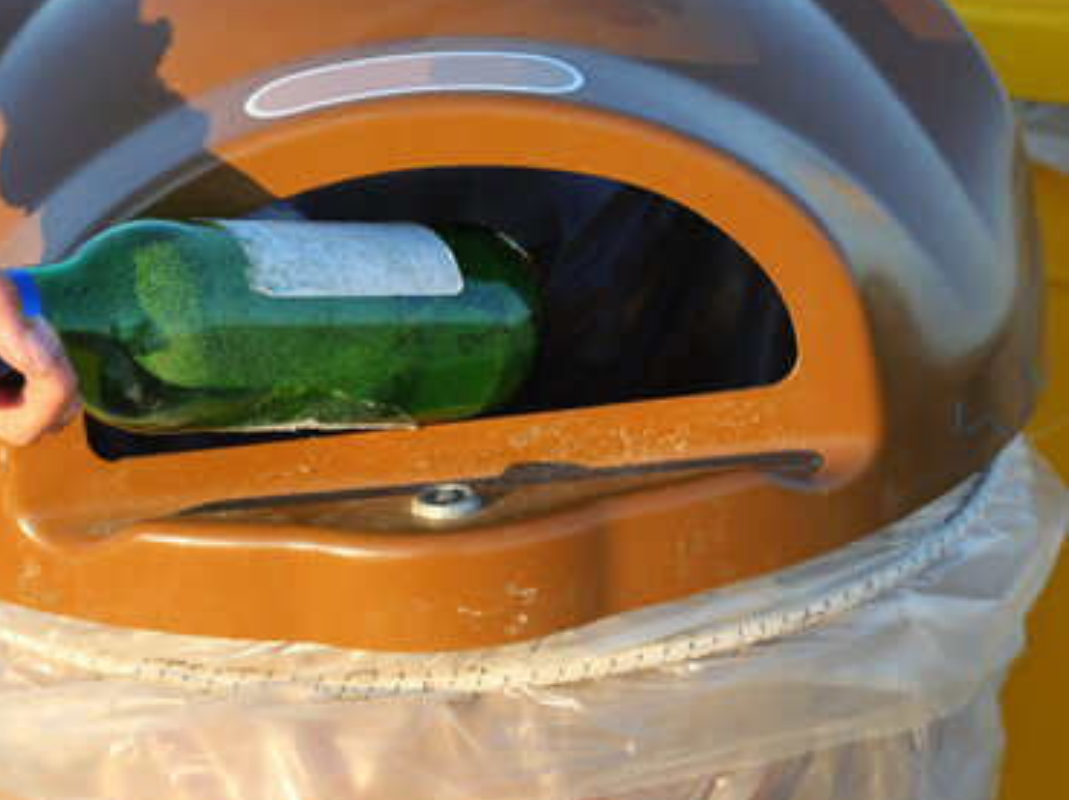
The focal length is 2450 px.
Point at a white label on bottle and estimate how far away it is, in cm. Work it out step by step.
Location: (346, 259)
Endpoints: (221, 224), (459, 271)
Span in pixels = √((459 − 221)² + (271 − 224)²) = 243 px
True span ≈ 7.9 cm
Depth = focal length × true span ÷ span in pixels = 2450 × 7.9 ÷ 243 = 79.7 cm
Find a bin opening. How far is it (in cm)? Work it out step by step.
Location: (592, 285)
Endpoints: (88, 424), (777, 297)
Span in pixels = √((777 − 88)² + (424 − 297)²) = 701 px
True span ≈ 29.7 cm
Depth = focal length × true span ÷ span in pixels = 2450 × 29.7 ÷ 701 = 103.8 cm
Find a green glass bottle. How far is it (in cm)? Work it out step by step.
Location: (288, 326)
Endpoints: (27, 314), (537, 326)
Span in pixels = √((537 − 27)² + (326 − 314)²) = 510 px
True span ≈ 16.5 cm
Depth = focal length × true span ÷ span in pixels = 2450 × 16.5 ÷ 510 = 79.3 cm
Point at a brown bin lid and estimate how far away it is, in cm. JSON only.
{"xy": [557, 82], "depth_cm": 82.3}
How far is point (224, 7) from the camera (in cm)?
87.6
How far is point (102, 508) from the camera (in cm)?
83.5
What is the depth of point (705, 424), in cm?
84.9
